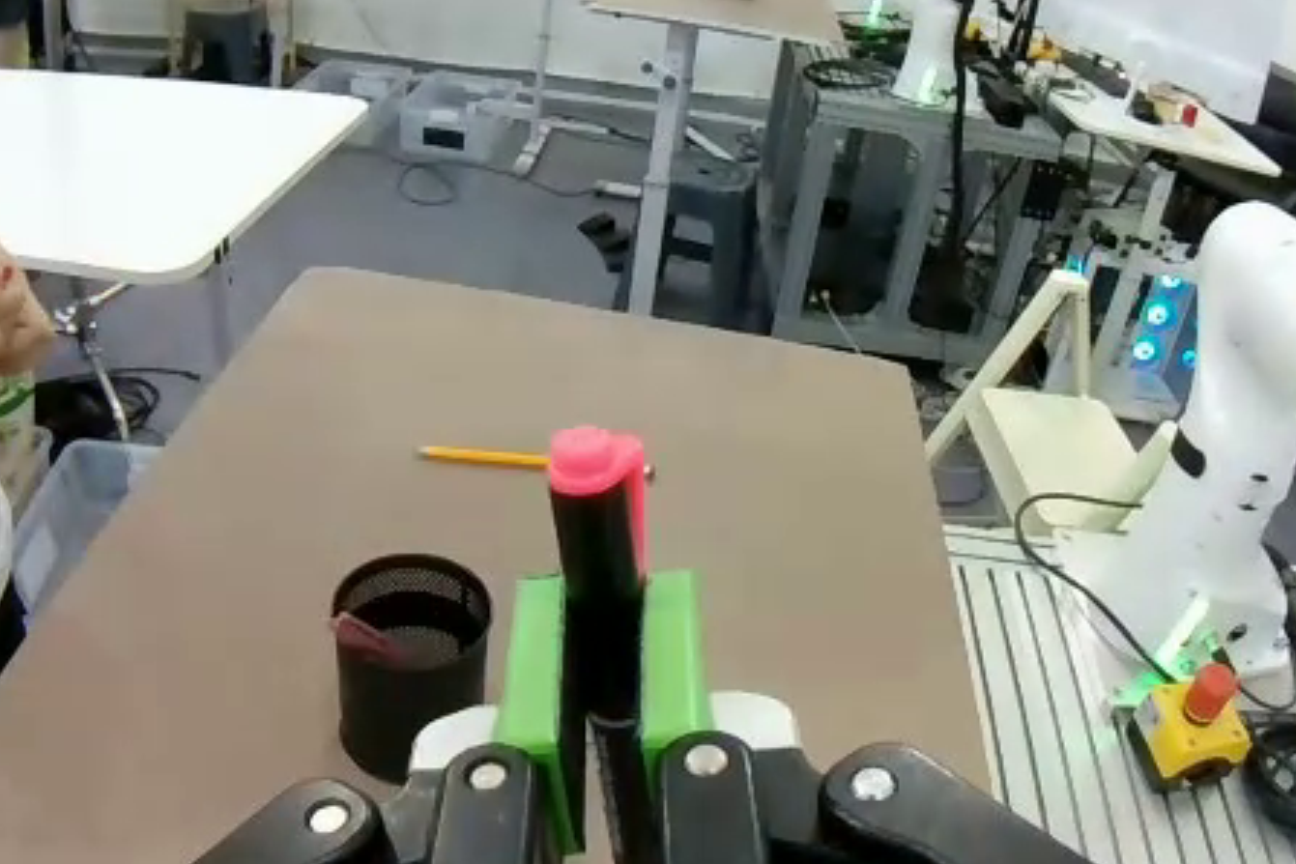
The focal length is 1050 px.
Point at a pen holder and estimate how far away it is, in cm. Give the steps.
Position in the image: (413, 613)
Opposite edges: (340, 668), (482, 668)
Apparent size = 482 − 340 = 142 px
Actual size ≈ 7.2 cm
Depth = focal length × actual size ÷ apparent size = 1050 × 7.2 ÷ 142 = 53.2 cm
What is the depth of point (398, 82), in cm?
395.8
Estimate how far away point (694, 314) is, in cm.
287.0
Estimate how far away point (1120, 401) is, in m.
2.67
